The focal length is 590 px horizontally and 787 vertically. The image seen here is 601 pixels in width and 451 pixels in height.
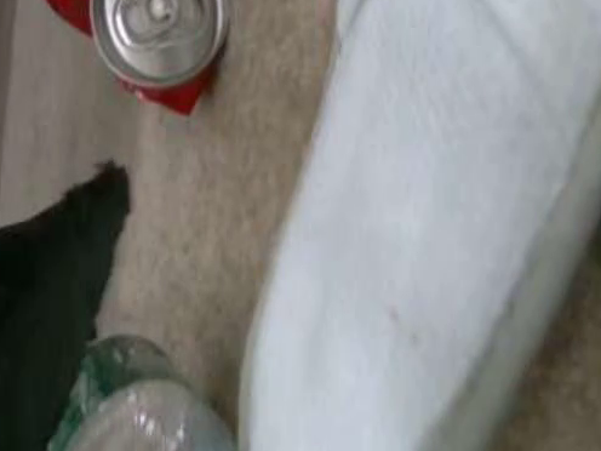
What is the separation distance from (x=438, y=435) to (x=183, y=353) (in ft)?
0.467

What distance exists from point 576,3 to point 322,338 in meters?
0.087

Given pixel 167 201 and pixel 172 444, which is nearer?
pixel 172 444

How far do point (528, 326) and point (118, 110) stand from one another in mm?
250

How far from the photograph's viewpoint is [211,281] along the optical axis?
0.770 feet

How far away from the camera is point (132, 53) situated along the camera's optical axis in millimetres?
227

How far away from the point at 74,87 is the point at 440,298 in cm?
30.8

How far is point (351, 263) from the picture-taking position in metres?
0.152

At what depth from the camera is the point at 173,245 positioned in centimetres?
26.0

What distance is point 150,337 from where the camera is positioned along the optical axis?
0.910 feet

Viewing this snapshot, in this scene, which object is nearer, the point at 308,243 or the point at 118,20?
the point at 308,243

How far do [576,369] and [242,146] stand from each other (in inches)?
5.24

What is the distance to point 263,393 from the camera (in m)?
0.174

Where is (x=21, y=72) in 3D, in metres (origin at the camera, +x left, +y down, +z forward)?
(0.231, -0.096, 0.485)

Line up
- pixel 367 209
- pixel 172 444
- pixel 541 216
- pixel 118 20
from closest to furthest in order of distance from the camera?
pixel 541 216
pixel 367 209
pixel 172 444
pixel 118 20

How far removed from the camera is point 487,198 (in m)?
0.123

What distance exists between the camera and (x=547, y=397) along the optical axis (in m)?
0.122

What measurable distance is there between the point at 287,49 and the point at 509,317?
0.345ft

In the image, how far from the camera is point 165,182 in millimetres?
268

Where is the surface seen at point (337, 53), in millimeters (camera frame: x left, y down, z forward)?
(-11, -38, 171)

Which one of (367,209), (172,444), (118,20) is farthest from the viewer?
(118,20)

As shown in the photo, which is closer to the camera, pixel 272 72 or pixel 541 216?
pixel 541 216

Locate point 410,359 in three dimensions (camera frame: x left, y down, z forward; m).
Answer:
(-0.026, 0.024, 0.139)
